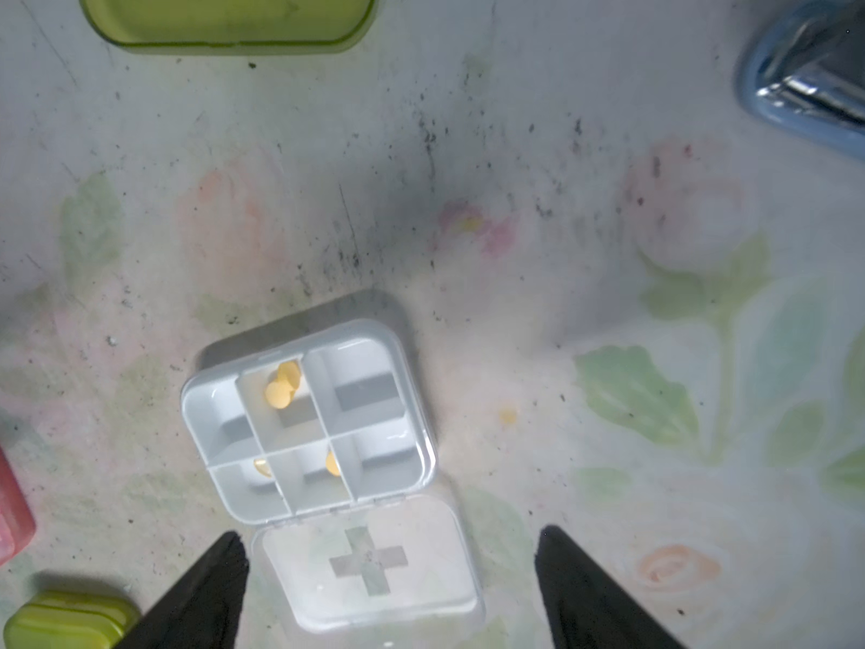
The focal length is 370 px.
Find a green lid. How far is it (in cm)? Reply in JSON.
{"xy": [217, 25], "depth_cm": 12.5}
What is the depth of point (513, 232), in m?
0.130
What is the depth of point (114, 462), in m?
0.184
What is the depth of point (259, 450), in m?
0.154
